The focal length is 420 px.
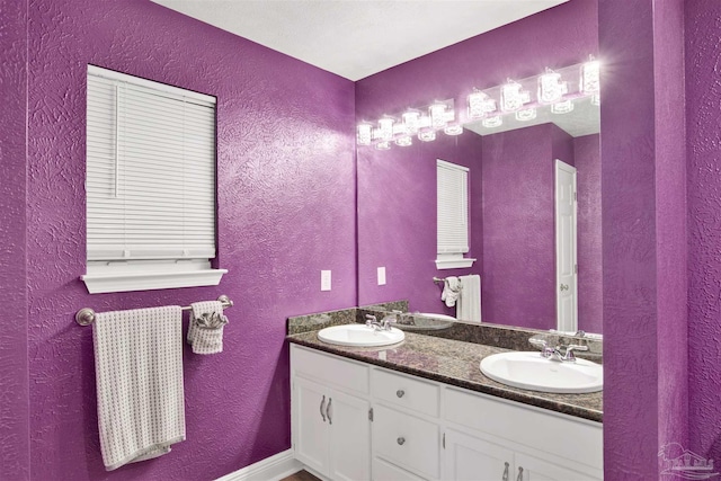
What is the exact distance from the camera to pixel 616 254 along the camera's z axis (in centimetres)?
101

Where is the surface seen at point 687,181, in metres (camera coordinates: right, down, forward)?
(0.99, -0.18, 1.27)

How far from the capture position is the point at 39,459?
1632 mm

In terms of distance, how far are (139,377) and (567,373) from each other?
177cm

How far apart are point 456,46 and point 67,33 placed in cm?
184

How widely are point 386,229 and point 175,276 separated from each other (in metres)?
1.29

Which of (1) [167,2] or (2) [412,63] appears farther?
(2) [412,63]

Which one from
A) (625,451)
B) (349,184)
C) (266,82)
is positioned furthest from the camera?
(349,184)

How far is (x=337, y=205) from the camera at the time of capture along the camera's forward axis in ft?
8.91

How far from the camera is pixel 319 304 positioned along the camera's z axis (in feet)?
8.54

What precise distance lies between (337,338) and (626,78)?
5.83ft

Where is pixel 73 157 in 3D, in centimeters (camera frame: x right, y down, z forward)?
(-116, -34, 170)

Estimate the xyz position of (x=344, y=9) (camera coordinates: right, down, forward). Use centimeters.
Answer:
(-8, -109, 199)

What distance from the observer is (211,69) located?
214 centimetres

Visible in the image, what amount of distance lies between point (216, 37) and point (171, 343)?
152cm

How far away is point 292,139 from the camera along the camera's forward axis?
8.10 ft

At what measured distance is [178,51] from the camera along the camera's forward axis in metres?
2.02

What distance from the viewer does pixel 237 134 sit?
224 cm

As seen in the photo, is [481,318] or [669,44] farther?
[481,318]

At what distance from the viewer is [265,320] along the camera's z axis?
2.34 m

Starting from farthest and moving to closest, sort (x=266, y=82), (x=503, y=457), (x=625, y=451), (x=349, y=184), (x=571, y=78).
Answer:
1. (x=349, y=184)
2. (x=266, y=82)
3. (x=571, y=78)
4. (x=503, y=457)
5. (x=625, y=451)

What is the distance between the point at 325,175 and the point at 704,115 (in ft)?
6.13

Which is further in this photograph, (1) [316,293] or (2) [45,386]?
(1) [316,293]
